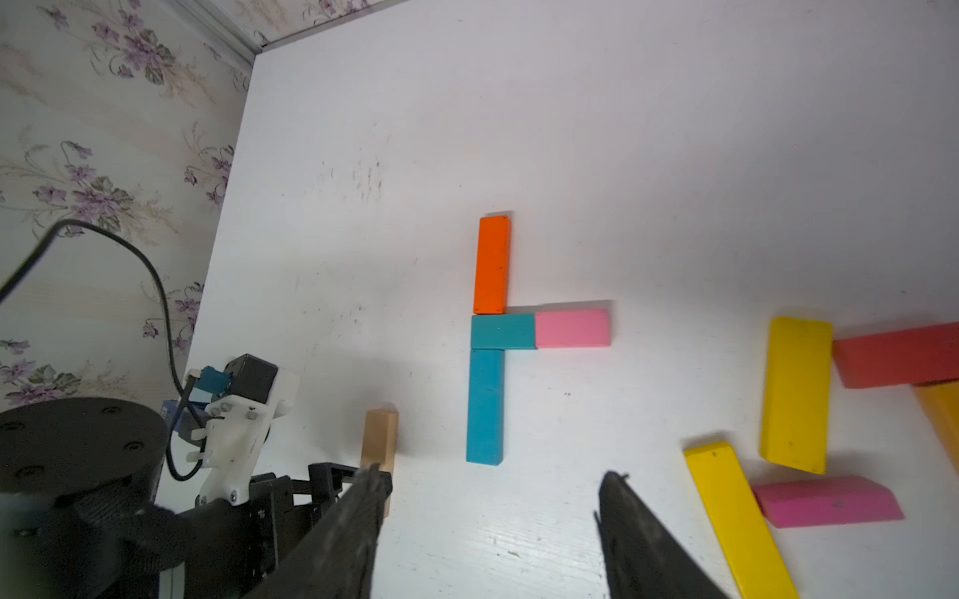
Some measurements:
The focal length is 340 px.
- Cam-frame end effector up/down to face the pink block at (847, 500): down
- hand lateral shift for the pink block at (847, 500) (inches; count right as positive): 8
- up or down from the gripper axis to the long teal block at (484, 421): down
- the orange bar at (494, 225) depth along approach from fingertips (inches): 10
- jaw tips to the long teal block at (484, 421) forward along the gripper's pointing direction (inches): 6
